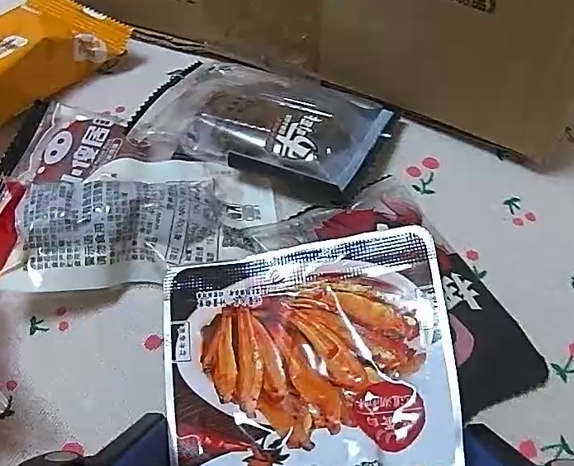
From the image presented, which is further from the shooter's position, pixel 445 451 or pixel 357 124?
pixel 357 124

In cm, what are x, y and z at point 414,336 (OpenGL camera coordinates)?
(3.0, -2.4, -14.0)

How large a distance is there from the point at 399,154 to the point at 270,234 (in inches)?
2.39

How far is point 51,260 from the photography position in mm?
176

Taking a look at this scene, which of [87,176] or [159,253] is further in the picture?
[87,176]

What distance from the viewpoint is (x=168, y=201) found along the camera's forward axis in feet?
0.624

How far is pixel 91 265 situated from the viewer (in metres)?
0.179

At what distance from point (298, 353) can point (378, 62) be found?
12.7 centimetres

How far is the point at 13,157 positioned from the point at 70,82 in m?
0.050

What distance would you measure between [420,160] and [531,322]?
75mm

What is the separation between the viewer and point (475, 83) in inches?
8.23

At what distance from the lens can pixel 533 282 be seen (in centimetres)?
19.2

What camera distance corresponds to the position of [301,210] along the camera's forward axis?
21.0 cm

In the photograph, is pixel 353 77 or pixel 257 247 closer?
pixel 257 247

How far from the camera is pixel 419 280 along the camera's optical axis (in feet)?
0.485

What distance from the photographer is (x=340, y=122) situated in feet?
0.712

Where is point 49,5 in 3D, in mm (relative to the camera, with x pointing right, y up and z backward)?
(-110, 107, -257)

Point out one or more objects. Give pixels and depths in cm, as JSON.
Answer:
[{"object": "black packet", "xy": [494, 348], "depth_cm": 16.3}, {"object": "silver fish-snack pouch", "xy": [313, 382], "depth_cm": 13.9}]
